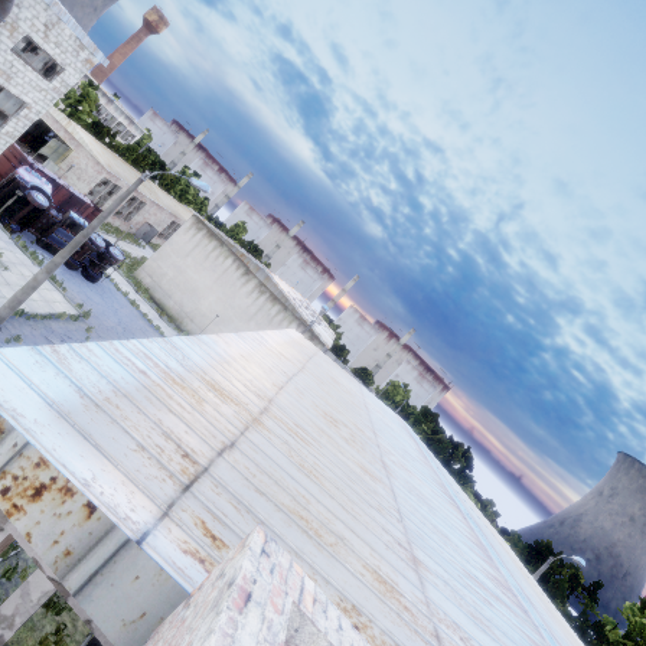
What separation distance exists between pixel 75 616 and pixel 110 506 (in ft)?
42.4

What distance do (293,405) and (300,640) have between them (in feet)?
20.0

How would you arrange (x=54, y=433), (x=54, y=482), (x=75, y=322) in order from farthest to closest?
(x=75, y=322)
(x=54, y=433)
(x=54, y=482)

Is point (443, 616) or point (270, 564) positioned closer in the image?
point (270, 564)

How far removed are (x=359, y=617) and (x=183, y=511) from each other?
166 cm

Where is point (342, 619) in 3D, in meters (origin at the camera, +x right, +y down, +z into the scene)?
(0.10, 1.50, 2.58)

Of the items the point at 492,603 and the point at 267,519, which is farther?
the point at 492,603

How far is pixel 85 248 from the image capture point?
30277 mm

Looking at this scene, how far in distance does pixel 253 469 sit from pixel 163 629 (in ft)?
7.28

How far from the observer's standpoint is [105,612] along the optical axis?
2.68 m

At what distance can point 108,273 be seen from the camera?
34924 millimetres

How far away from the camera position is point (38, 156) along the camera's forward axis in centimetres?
4731

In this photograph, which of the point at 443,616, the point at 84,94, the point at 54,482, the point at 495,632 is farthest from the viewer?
the point at 84,94

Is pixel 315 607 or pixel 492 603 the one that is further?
pixel 492 603

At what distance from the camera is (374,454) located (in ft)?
32.7

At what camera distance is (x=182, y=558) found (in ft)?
9.38

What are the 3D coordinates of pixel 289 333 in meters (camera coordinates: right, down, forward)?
(-1.44, 0.33, 19.37)

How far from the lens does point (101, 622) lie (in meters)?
2.68

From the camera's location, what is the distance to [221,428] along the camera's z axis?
196 inches

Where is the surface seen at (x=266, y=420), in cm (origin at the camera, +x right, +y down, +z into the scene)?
(-78, 127, 643)

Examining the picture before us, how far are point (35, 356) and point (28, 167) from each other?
31.7m

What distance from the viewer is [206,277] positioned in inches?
1575

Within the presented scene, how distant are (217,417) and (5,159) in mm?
34613
